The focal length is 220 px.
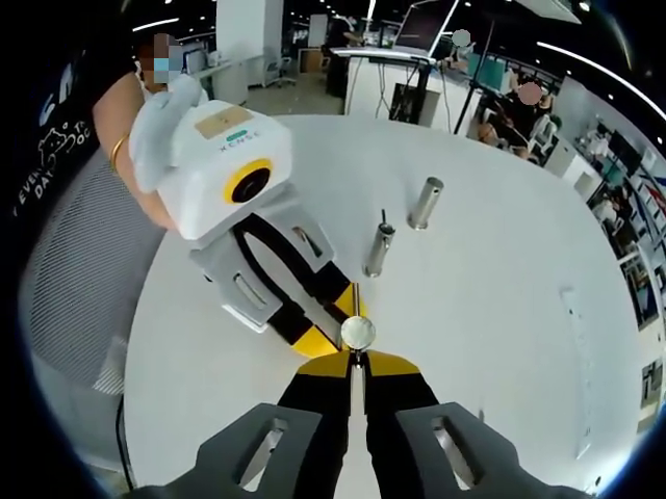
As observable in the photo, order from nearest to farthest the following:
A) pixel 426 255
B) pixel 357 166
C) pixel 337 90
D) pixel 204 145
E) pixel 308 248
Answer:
1. pixel 204 145
2. pixel 308 248
3. pixel 426 255
4. pixel 357 166
5. pixel 337 90

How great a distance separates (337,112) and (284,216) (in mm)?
2630

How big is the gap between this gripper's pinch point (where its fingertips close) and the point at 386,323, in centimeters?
6.9

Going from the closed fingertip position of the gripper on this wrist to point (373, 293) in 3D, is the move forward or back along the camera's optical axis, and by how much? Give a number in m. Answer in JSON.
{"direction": "forward", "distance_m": 0.077}

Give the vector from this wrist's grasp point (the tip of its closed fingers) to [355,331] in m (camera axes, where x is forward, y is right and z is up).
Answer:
(-0.003, 0.001, 0.017)

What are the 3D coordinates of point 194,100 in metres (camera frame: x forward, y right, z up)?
(0.072, -0.078, 0.079)

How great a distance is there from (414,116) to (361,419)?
0.88 m

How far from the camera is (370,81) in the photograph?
139.2 cm

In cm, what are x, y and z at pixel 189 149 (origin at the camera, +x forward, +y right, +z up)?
(6.5, -6.2, 4.2)

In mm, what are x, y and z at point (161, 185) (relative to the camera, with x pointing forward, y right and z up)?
(80, -95, 35)

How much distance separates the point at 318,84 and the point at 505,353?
429.3cm

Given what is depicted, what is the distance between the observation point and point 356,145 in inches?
14.18

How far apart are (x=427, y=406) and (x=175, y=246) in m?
0.29

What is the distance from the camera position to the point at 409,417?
5.1 cm

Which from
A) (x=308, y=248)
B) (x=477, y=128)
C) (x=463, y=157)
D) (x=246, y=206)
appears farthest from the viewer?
(x=477, y=128)

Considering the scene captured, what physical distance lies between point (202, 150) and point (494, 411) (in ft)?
0.94

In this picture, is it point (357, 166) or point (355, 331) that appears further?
point (357, 166)

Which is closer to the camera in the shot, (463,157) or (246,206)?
(246,206)

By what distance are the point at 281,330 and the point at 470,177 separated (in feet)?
1.30

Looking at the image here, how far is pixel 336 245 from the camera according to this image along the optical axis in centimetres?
23.1

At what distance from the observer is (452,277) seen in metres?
0.22

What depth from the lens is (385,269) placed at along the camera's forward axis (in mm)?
219

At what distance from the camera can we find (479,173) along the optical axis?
1.184 feet

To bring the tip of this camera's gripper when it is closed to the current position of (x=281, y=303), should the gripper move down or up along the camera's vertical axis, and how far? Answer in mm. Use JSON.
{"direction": "up", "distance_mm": 32}

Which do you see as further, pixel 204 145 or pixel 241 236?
pixel 241 236

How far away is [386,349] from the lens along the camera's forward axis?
174 millimetres

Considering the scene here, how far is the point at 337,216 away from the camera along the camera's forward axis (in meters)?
0.26
